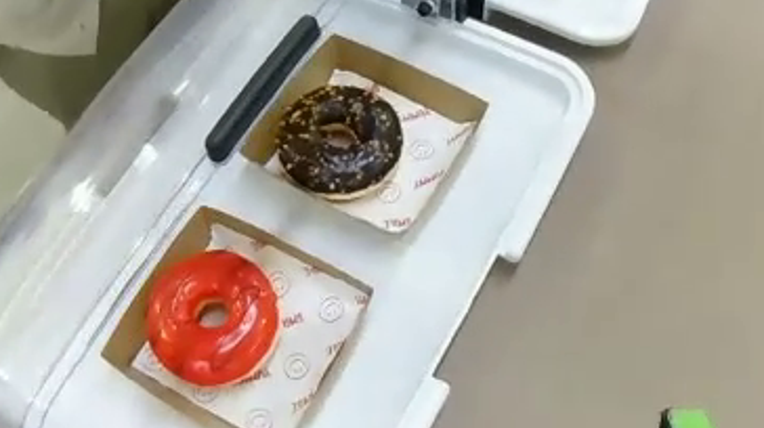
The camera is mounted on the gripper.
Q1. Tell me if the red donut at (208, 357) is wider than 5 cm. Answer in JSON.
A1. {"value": true}

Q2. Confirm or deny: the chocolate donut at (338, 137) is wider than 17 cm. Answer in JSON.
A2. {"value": false}

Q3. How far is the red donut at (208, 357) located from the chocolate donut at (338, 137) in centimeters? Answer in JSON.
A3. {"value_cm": 18.8}

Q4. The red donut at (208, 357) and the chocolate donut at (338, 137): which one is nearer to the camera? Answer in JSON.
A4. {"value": "red donut"}

